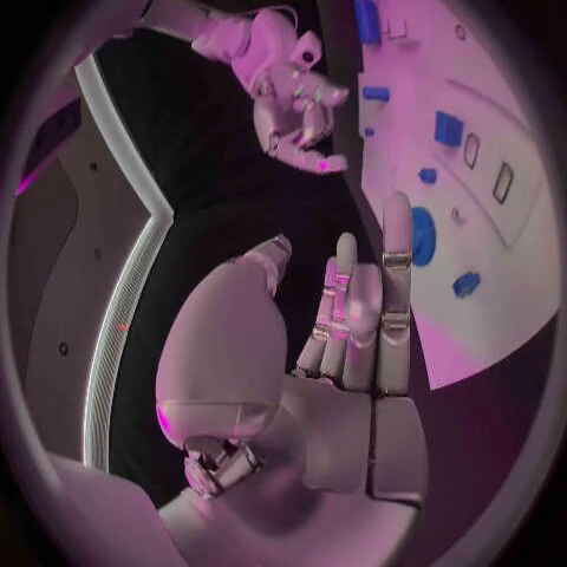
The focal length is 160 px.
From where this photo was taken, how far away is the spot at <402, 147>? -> 6.1in.
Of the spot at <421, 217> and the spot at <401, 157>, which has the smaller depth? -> The spot at <421, 217>.
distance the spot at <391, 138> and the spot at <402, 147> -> 1.2in.
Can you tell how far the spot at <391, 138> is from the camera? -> 6.8in.
